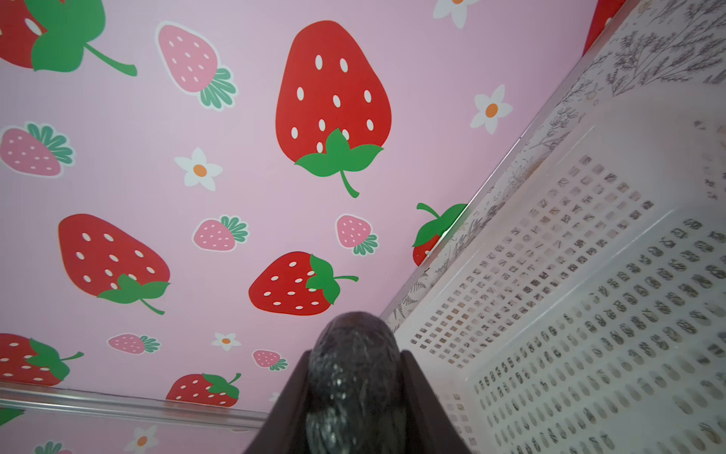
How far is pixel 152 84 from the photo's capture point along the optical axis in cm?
32.8

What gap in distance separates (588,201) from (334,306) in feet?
1.543

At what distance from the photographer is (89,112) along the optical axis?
33.7 centimetres

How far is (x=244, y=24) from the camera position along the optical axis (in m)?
0.307

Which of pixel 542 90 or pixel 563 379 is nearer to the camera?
pixel 563 379

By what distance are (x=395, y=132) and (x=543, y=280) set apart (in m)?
0.261

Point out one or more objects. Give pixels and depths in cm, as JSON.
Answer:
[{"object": "white perforated basket", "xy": [589, 295], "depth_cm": 24.5}, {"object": "long dark grey-black vegetable", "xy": [353, 353], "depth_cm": 7.5}]

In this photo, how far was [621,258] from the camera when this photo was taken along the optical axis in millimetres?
233

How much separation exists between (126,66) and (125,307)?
17.05 inches

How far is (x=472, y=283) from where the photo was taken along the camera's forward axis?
28.3cm

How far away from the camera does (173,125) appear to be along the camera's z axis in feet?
1.162

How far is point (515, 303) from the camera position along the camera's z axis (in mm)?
289

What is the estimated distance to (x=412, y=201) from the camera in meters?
0.450

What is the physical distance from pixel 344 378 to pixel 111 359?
797 millimetres

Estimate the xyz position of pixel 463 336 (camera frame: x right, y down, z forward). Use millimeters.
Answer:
(127, 132, 311)

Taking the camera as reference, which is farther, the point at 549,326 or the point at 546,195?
the point at 549,326

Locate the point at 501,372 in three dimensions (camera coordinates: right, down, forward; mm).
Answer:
(165, 164, 294)

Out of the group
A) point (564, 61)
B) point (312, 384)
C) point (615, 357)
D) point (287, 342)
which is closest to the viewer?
point (312, 384)
